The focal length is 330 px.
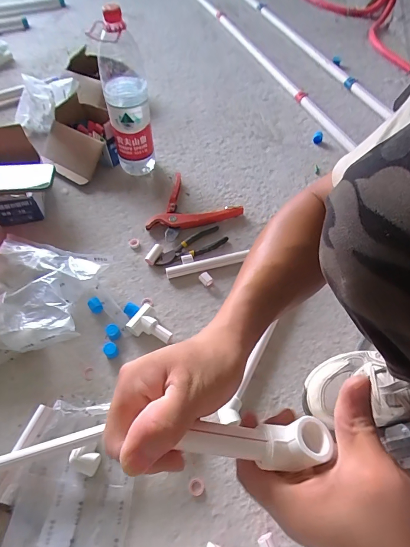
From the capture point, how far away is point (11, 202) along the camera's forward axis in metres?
0.67

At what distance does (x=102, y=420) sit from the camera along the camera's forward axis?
49.8 centimetres

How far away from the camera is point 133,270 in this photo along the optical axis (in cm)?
66.1

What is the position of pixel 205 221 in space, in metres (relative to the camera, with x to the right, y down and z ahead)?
(0.001, -0.113, 0.722)

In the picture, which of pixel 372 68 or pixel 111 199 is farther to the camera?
pixel 372 68

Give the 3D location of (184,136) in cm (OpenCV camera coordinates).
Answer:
(-5.8, -37.2, 90.8)

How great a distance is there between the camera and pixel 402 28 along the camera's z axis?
1208 mm

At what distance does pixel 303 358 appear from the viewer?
567mm

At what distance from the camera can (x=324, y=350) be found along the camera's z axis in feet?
1.88

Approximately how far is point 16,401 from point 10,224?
393mm

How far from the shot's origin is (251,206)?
2.493 ft

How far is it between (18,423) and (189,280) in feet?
1.23

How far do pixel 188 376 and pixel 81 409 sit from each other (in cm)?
35.3

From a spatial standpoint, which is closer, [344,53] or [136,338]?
[136,338]

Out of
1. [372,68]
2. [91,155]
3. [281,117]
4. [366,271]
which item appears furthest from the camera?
[372,68]

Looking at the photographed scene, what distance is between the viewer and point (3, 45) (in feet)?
3.63

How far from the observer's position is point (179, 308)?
2.021 ft

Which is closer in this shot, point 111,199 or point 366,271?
point 366,271

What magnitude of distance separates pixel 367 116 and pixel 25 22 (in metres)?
1.27

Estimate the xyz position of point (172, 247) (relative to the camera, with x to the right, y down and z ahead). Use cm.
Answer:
(-6.7, -5.3, 68.3)

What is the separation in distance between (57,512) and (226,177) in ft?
2.40

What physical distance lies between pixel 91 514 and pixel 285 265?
0.42 meters

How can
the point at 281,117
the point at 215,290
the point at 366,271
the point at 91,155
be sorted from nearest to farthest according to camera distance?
1. the point at 366,271
2. the point at 215,290
3. the point at 91,155
4. the point at 281,117
